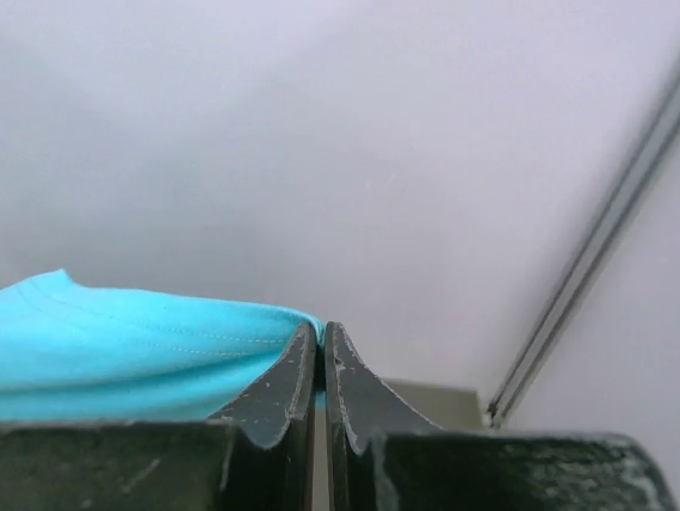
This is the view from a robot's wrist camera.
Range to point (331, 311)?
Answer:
About 73.1 cm
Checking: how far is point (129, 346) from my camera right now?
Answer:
About 16.6 cm
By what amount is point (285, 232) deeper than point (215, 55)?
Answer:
About 13.8 cm
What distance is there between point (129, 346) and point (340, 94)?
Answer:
About 42.7 cm
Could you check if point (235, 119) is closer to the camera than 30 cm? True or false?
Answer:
False
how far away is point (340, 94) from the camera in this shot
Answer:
About 52.8 cm
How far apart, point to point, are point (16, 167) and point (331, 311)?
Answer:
About 47.5 cm
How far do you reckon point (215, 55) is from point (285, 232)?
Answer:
About 23.8 cm
